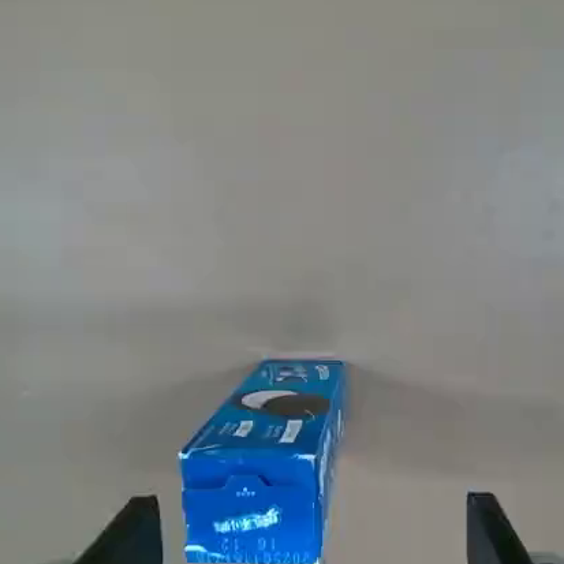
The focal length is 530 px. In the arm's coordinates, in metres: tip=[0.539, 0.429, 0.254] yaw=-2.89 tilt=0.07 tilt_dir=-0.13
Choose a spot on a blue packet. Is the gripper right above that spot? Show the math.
Blue packet: at (268, 462)
Spot straight below the gripper: (359, 357)
Offset right in the image ≈ -0.031 m
Offset up in the image ≈ -0.017 m
Image right, in the arm's axes = (cos(yaw), sin(yaw)) = (cos(-2.89), sin(-2.89)) = (-0.969, -0.249)
Image up, in the arm's axes = (-sin(yaw), cos(yaw)) = (0.249, -0.969)
Move = offset right * image right + offset up * image up = -0.031 * (-0.969, -0.249) + (-0.017) * (0.249, -0.969) = (0.026, 0.024) m
Goal = tip + move = (0.539, 0.429) + (0.026, 0.024) = (0.565, 0.453) m
Distance to move = sqrt(0.026^2 + 0.024^2) = 0.035 m
Lined up (within 0.02 m)? 0.035 >= 0.02, so no
